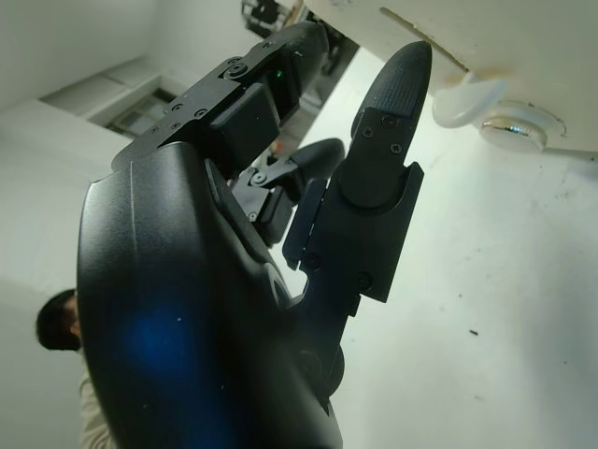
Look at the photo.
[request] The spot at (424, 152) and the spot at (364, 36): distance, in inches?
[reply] roughly 6.6 inches
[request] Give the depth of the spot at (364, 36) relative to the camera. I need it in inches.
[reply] roughly 5.2 inches
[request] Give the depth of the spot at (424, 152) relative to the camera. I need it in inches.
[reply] roughly 10.5 inches
